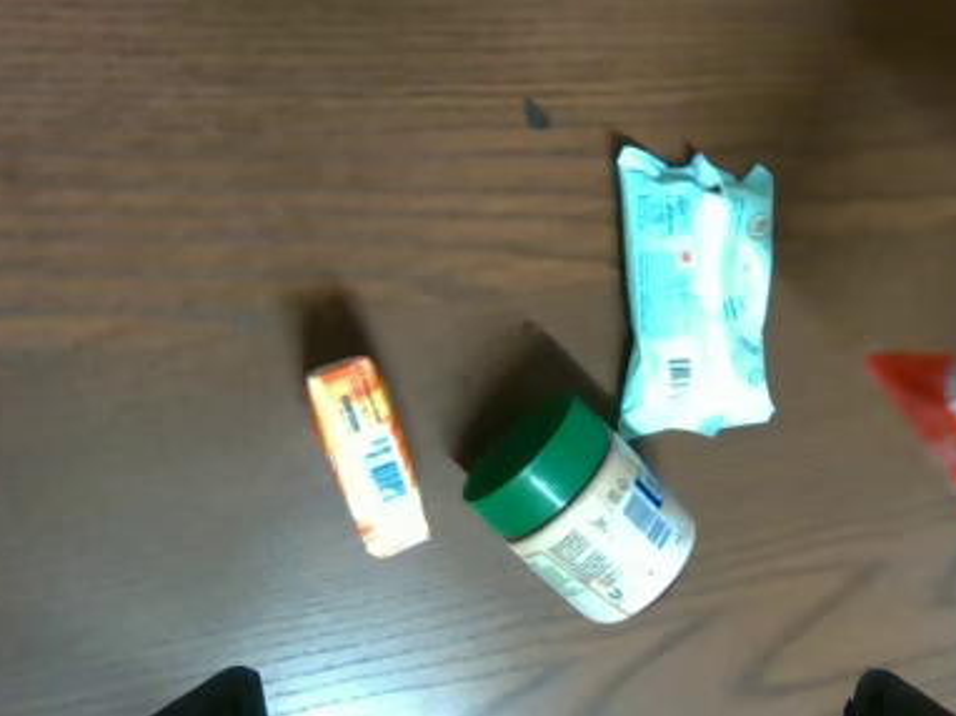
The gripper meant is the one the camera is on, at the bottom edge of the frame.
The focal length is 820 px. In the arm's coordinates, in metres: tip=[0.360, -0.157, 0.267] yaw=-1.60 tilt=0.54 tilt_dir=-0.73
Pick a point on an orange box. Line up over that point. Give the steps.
Orange box: pixel (361, 436)
Spot straight below the gripper: (318, 470)
Offset right in the picture ≈ 0.011 m
Offset up in the picture ≈ 0.018 m
Picture right, in the arm's axes = (cos(yaw), sin(yaw)) = (cos(-1.60), sin(-1.60)) = (-0.029, -1.000)
Picture up, in the arm's axes = (-sin(yaw), cos(yaw)) = (1.000, -0.029)
Move = offset right × picture right + offset up × picture up = 0.011 × (-0.029, -1.000) + 0.018 × (1.000, -0.029) = (0.018, -0.012) m
New position = tip + move = (0.360, -0.157) + (0.018, -0.012) = (0.378, -0.169) m
Length of the move = √(0.018² + (-0.012)²) = 0.022 m
Lined up to begin with (within 0.02 m)? 0.022 ≥ 0.02, so no
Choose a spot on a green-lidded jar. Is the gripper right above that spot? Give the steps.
Green-lidded jar: pixel (569, 496)
Spot straight below the gripper: (318, 470)
Offset right in the picture ≈ 0.089 m
Offset up in the picture ≈ -0.005 m
Picture right, in the arm's axes = (cos(yaw), sin(yaw)) = (cos(-1.60), sin(-1.60)) = (-0.029, -1.000)
Picture up, in the arm's axes = (-sin(yaw), cos(yaw)) = (1.000, -0.029)
Move = offset right × picture right + offset up × picture up = 0.089 × (-0.029, -1.000) + (-0.005) × (1.000, -0.029) = (-0.008, -0.089) m
New position = tip + move = (0.360, -0.157) + (-0.008, -0.089) = (0.352, -0.246) m
Length of the move = √((-0.008)² + (-0.089)²) = 0.089 m
Lined up (within 0.02 m)? 0.089 ≥ 0.02, so no
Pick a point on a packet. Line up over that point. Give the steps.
Packet: pixel (696, 214)
Spot straight below the gripper: (318, 470)
Offset right in the picture ≈ 0.167 m
Offset up in the picture ≈ 0.117 m
Picture right, in the arm's axes = (cos(yaw), sin(yaw)) = (cos(-1.60), sin(-1.60)) = (-0.029, -1.000)
Picture up, in the arm's axes = (-sin(yaw), cos(yaw)) = (1.000, -0.029)
Move = offset right × picture right + offset up × picture up = 0.167 × (-0.029, -1.000) + 0.117 × (1.000, -0.029) = (0.112, -0.170) m
New position = tip + move = (0.360, -0.157) + (0.112, -0.170) = (0.472, -0.327) m
Length of the move = √(0.112² + (-0.170)²) = 0.204 m
Lined up to begin with (within 0.02 m)? 0.204 ≥ 0.02, so no
